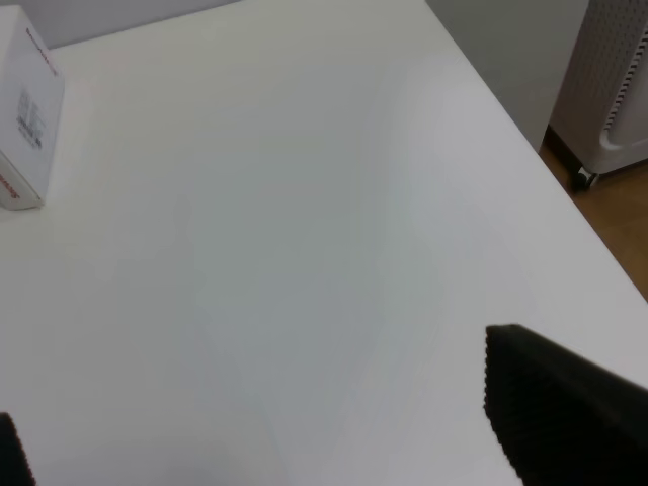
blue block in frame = No.
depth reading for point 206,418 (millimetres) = 346
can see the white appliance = Yes.
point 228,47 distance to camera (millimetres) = 570
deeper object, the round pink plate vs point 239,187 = No round pink plate in this image.
